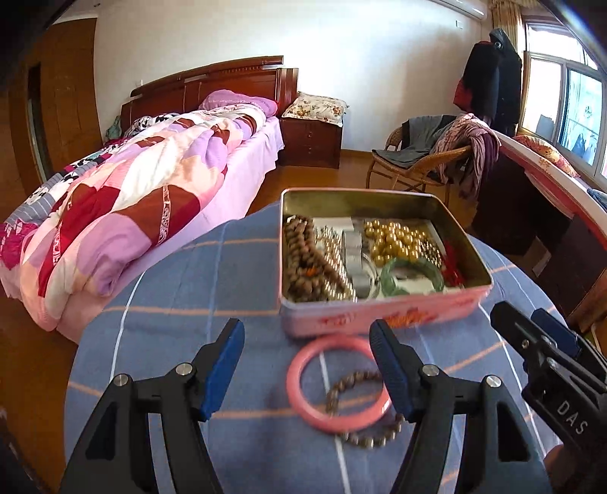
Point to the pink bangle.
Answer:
(337, 383)

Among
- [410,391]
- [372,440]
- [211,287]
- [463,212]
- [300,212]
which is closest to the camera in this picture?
[410,391]

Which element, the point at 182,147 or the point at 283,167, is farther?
the point at 283,167

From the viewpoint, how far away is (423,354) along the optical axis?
170 mm

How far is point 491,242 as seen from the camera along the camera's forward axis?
1.20 m

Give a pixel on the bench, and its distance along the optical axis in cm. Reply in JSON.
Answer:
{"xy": [170, 303], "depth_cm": 19.1}

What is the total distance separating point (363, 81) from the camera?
1.68m

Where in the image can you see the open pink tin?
(379,315)

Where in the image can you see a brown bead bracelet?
(364, 408)

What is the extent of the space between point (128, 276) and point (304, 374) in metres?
0.45

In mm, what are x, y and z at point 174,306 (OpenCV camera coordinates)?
(-121, 41, 189)

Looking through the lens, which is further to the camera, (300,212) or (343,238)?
(300,212)

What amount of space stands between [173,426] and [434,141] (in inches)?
57.30

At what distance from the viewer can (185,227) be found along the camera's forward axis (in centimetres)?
56.9

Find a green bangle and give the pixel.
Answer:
[412,276]

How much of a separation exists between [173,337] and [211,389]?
131mm

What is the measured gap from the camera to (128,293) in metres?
0.19

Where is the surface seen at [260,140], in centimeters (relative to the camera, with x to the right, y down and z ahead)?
(-27.8, -74.7, 127.3)

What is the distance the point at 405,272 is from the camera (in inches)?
9.04

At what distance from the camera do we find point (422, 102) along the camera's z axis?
1.74m

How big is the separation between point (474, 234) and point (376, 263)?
5.205ft

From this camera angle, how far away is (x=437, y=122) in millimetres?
1047
